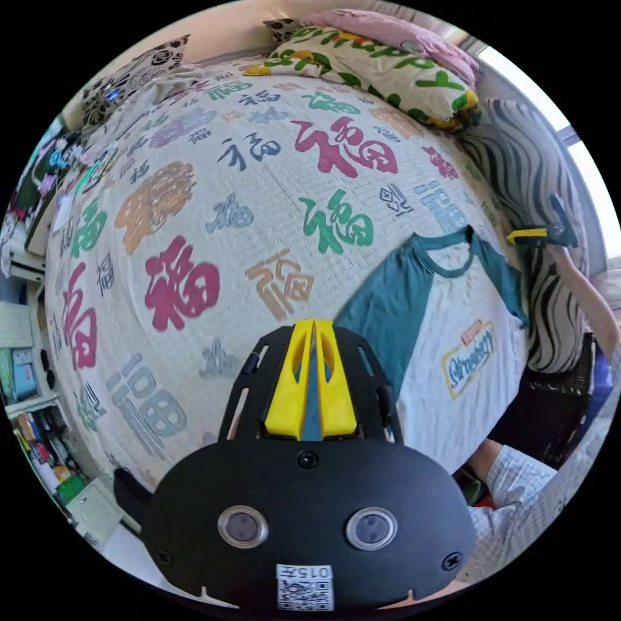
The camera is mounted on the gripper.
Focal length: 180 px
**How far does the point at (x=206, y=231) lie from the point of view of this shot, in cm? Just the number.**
23.2

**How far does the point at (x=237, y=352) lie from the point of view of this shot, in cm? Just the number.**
23.5

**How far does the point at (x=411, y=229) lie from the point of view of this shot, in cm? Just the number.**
28.4

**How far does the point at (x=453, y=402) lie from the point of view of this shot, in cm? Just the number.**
29.1

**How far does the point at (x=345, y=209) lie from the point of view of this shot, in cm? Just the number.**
26.4

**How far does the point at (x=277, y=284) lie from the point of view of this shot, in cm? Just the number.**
24.6

